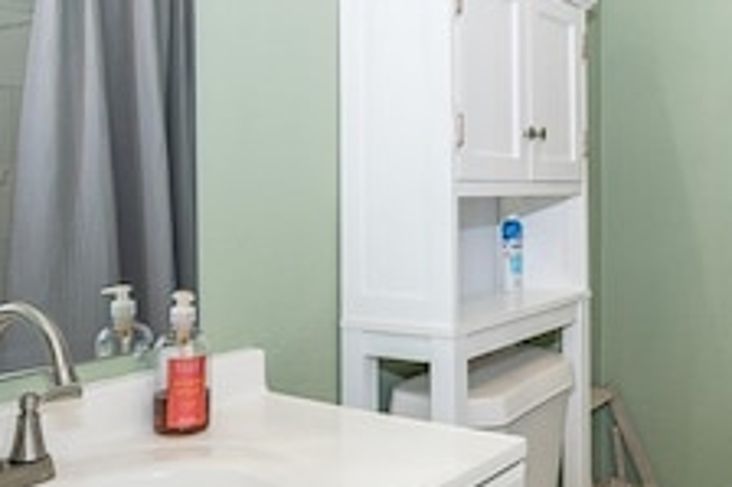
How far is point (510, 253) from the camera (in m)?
1.917
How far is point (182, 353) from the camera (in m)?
1.120
